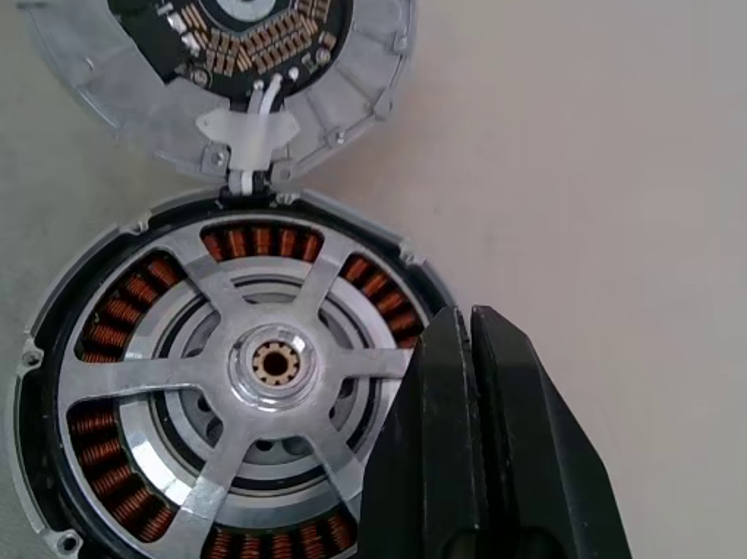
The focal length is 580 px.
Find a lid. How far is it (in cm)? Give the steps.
Position in the image: (191, 12)
Edges: (35, 36), (413, 36)
Size in the image = 413 - 35 = 378 px
Physical size ≈ 8.0 cm
Depth = focal length * physical size / size in the image = 580 * 8.0 / 378 = 12.3 cm
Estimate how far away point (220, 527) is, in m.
0.10
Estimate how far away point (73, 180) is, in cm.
15.0
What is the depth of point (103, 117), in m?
0.12
